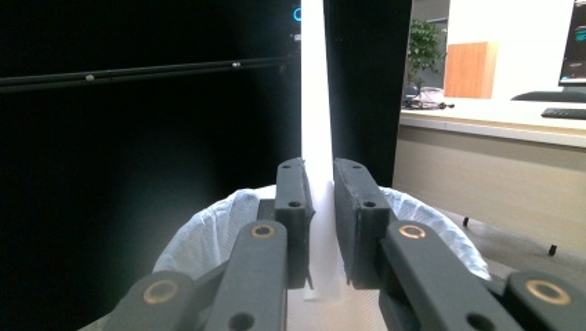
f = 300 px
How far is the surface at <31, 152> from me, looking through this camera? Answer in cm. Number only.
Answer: 86
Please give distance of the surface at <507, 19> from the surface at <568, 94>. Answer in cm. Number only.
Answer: 277
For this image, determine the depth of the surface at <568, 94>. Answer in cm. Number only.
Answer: 166
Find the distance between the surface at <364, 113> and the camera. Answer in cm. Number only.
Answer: 133
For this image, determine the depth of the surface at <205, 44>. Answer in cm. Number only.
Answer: 114
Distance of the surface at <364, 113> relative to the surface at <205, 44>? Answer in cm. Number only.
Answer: 71
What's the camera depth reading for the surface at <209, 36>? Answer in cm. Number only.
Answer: 115
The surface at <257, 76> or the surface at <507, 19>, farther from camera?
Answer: surface at <507, 19>
